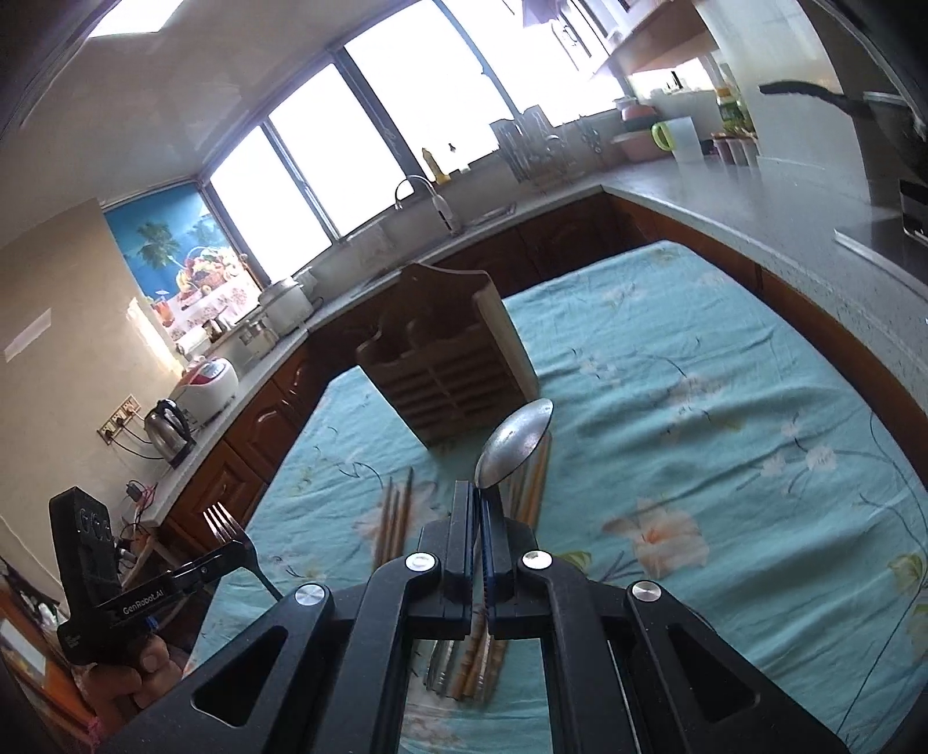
Question: The brown slatted wooden utensil holder width (cm)?
Answer: 15.4

Question: Length of the straight line joining the fork at (224, 527) and the brown slatted wooden utensil holder at (446, 357) (cm)?
Answer: 24.3

Question: Tell me which of the brown slatted wooden utensil holder and the fork is more distant from the lens.
Answer: brown slatted wooden utensil holder

